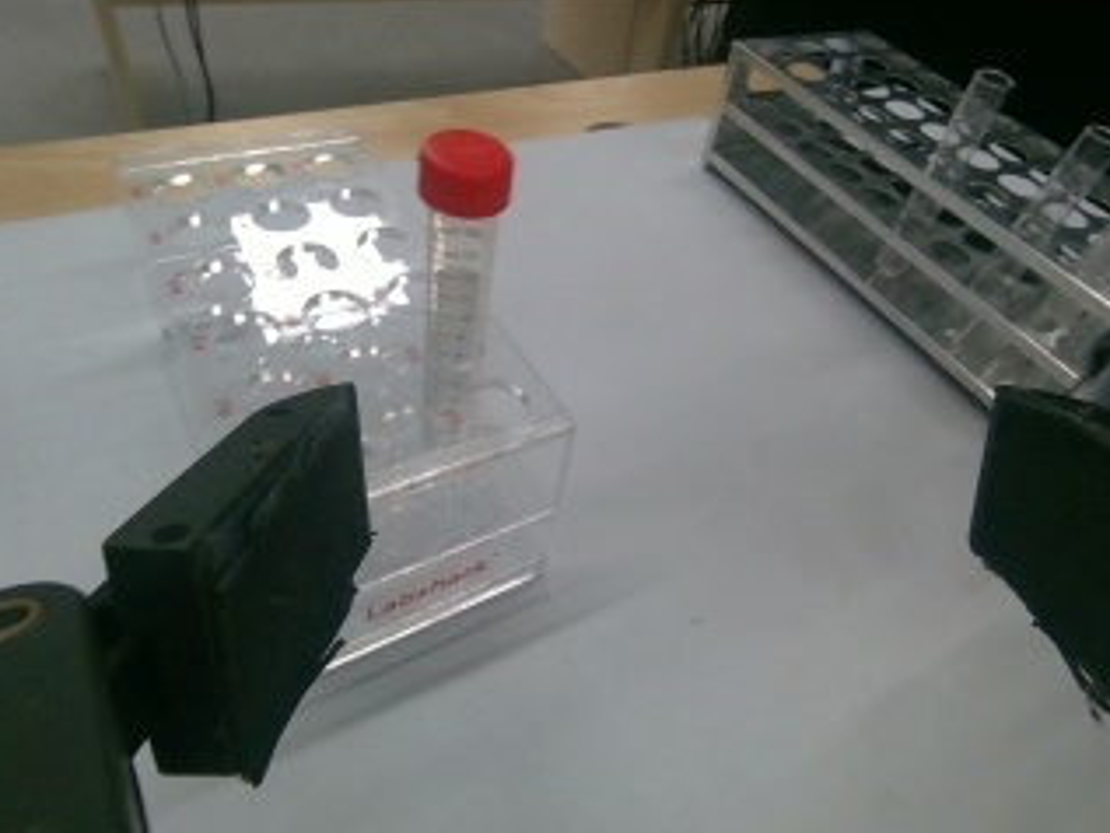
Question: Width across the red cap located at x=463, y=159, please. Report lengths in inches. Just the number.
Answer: 0.7

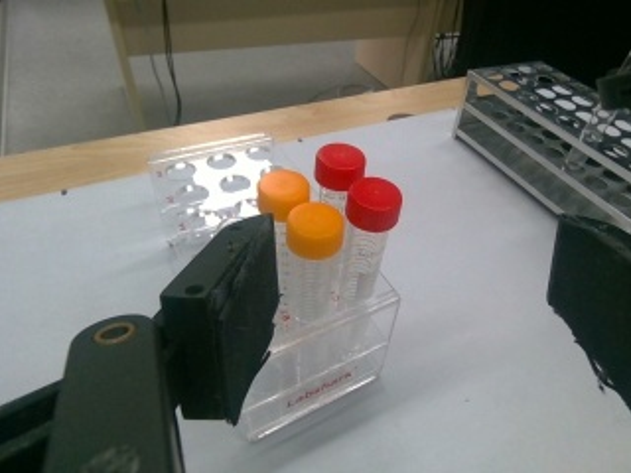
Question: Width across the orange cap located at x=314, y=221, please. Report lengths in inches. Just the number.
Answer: 0.8

